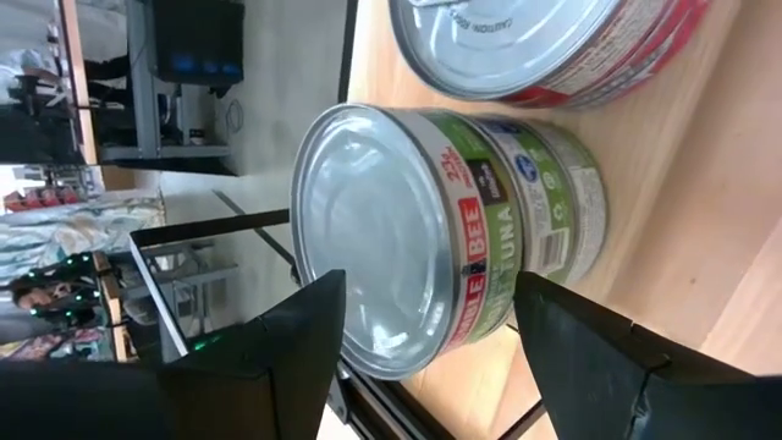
Moving straight along its axis, the tool tip reaches the level of the red tin at [550, 50] after 0.015 meters.
The stacked green tin at [489, 220] lies roughly 0.025 meters from the fingertips.
The horizontal offset in the image from the tool tip to the red tin at [550, 50] is 0.030 meters right.
